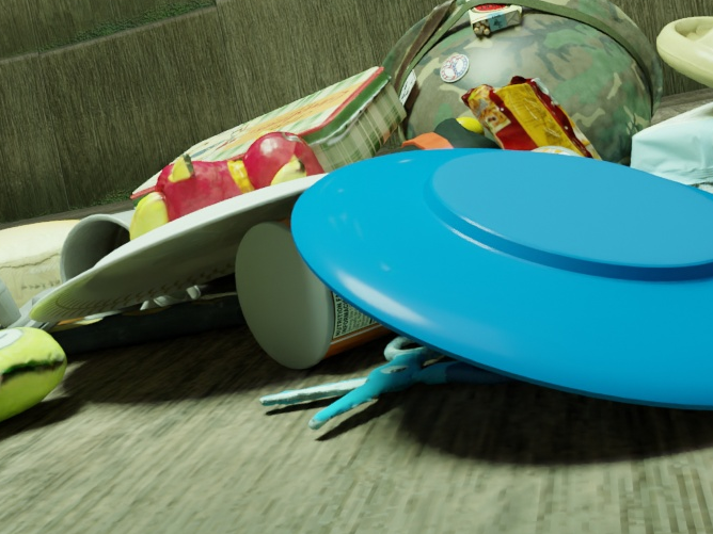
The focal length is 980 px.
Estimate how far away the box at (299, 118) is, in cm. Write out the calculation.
Edges: (191, 159), (387, 76)
Physical span ≈ 16.5 cm
Apparent span = √((387 − 191)² + (159 − 76)²) = 213 px
Distance from the camera = focal length × physical span ÷ apparent span = 980 × 16.5 ÷ 213 = 75.9 cm
